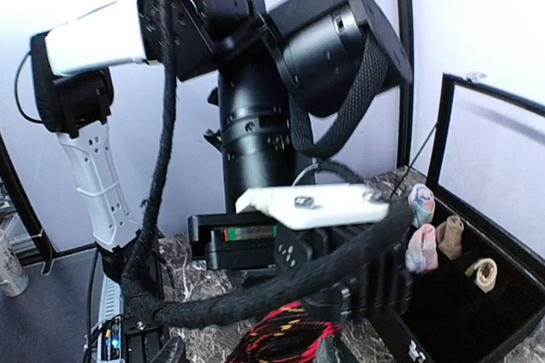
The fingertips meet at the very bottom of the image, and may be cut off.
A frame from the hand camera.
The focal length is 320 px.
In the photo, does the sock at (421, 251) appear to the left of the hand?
no

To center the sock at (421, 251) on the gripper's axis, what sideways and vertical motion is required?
right 25.7 cm, down 18.0 cm

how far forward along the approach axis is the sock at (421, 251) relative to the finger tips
approx. 28.7 cm

